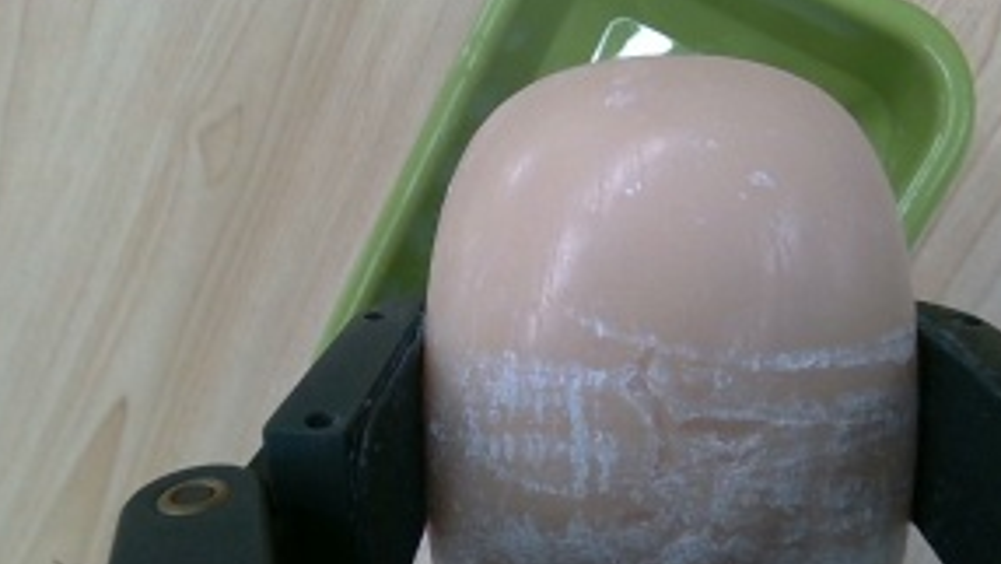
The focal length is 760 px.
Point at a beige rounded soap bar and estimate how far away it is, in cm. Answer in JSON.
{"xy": [670, 324], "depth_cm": 6.7}
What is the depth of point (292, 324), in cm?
19.3
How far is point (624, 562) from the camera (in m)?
0.07
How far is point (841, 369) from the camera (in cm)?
7.1
